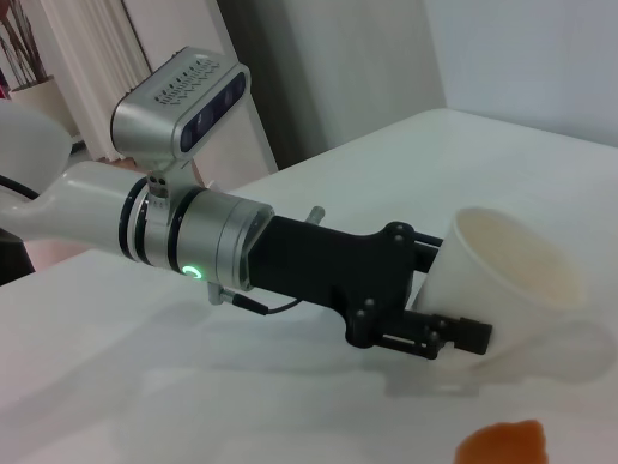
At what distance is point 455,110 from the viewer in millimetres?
867

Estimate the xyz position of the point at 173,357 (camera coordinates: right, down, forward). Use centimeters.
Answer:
(-10.1, 9.4, 54.5)

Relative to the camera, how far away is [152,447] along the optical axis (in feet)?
1.492

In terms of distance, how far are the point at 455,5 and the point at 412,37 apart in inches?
17.70

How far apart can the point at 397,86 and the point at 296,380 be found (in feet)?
3.103

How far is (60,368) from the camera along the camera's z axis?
0.579m

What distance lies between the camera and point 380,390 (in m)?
0.440

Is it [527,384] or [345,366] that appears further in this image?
[345,366]

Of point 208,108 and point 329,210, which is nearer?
point 208,108

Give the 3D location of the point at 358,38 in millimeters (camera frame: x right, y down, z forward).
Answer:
(96, -371, 1393)

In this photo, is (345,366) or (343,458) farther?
(345,366)

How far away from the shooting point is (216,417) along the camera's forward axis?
46.3 centimetres

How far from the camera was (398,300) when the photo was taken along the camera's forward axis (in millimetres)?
387

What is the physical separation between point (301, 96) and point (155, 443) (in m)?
1.407

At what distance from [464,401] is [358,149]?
1.602 ft

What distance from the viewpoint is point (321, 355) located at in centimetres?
49.2

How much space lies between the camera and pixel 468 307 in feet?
1.251

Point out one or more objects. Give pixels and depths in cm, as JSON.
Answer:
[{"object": "dark upright panel", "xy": [267, 48], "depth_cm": 185.2}]
